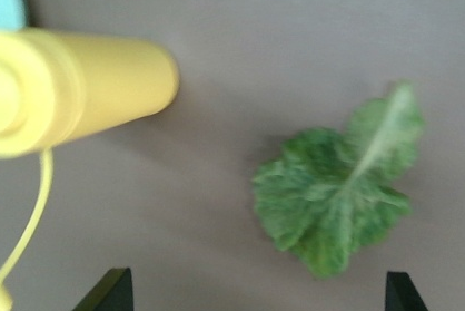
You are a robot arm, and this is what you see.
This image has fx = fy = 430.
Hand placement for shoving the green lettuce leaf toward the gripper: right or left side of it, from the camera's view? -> Right.
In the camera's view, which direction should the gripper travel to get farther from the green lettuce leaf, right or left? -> Left.
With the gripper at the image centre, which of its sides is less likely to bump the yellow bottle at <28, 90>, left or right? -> Right.
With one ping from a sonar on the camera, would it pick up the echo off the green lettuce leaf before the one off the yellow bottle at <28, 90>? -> No.
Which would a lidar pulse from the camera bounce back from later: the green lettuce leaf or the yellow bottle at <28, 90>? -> The green lettuce leaf.
